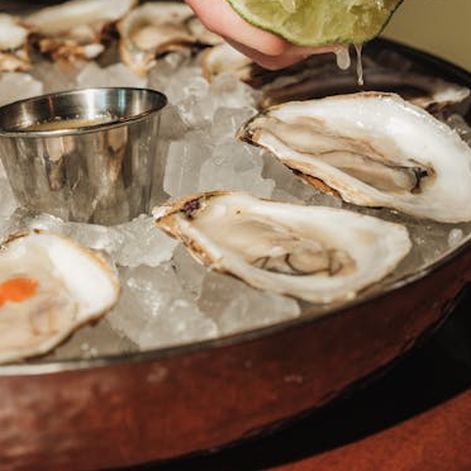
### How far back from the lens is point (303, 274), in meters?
roughly 0.435 meters

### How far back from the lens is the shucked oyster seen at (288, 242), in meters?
roughly 0.456 meters

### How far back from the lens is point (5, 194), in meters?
roughly 0.501 meters

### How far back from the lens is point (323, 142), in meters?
roughly 0.522 meters

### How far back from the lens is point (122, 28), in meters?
roughly 0.643 meters

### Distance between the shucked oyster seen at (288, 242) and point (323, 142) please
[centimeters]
roughly 7.3 centimeters

